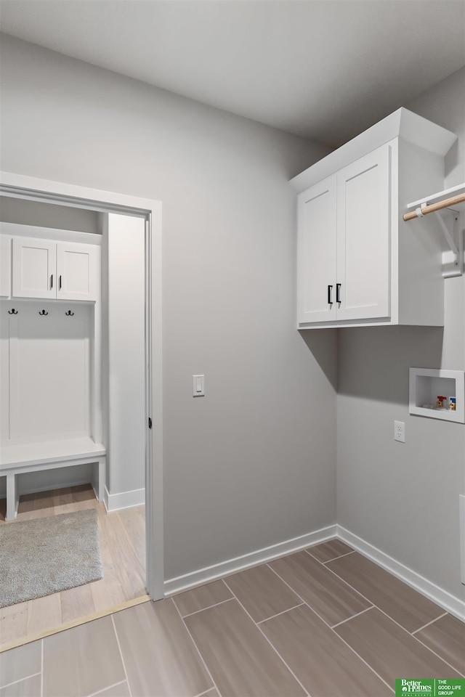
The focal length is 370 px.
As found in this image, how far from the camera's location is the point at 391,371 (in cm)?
218

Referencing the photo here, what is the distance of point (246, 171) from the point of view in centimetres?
221

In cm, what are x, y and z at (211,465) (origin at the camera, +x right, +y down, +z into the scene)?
(-12, 68, 211)

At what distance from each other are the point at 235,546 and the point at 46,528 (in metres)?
1.51

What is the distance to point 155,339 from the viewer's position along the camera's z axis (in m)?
1.93

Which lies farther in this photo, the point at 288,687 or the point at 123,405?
the point at 123,405

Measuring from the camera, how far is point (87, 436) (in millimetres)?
3494

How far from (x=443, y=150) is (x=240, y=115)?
1142 millimetres

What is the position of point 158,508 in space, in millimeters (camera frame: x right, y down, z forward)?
(-397, 854, 1953)

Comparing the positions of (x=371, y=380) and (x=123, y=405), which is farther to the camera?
(x=123, y=405)

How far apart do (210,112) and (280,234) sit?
79 cm

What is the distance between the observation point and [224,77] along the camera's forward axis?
187cm

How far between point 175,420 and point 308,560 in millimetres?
1249

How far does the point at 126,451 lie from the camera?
10.2 feet

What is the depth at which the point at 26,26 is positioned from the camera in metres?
1.56

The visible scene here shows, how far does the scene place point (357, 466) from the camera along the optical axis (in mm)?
2426

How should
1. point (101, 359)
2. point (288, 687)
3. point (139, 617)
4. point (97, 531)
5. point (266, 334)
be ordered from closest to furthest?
point (288, 687) < point (139, 617) < point (266, 334) < point (97, 531) < point (101, 359)

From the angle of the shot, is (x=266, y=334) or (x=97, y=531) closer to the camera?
(x=266, y=334)

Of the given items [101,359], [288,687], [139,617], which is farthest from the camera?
[101,359]

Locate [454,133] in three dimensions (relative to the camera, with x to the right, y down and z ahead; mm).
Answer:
(1121, -1088, 1850)

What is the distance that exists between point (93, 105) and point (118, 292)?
1469 millimetres

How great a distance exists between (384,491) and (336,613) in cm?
72

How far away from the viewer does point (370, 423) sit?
7.63ft
